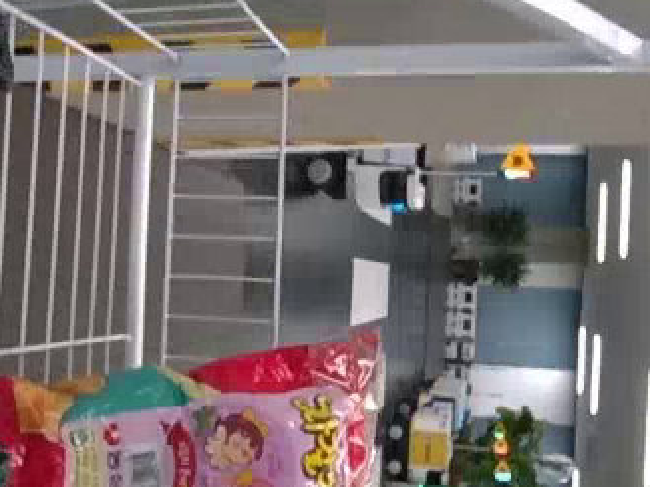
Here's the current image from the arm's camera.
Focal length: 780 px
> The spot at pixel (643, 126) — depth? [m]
About 1.886 metres
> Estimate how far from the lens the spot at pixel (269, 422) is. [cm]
About 42.5 centimetres
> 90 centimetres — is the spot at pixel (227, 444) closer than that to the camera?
Yes
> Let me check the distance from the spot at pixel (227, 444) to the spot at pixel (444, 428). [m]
About 8.089 metres
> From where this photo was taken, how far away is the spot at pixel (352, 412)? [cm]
About 46.2 centimetres
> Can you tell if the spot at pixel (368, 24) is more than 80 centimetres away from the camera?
Yes
